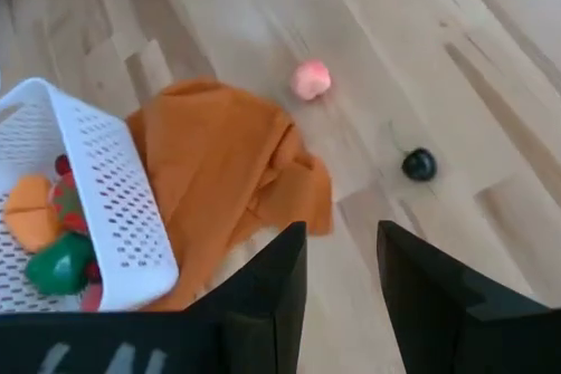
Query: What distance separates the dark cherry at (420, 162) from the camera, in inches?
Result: It's about 10.1in away.
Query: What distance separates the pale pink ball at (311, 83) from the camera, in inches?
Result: It's about 11.4in away.
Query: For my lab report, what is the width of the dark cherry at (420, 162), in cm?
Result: Roughly 2.4cm.
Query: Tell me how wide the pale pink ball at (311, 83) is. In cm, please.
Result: That'd be about 3.1cm.
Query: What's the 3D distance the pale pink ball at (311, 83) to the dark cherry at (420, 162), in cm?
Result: It's about 10.7cm.
